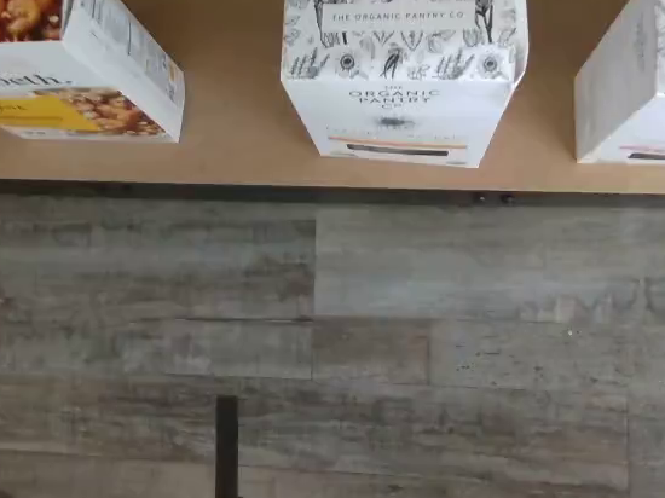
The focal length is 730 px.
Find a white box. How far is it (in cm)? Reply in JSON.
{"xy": [403, 65], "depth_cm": 37.0}
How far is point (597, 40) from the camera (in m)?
0.540
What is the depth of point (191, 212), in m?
0.645
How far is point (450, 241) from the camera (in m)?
0.608
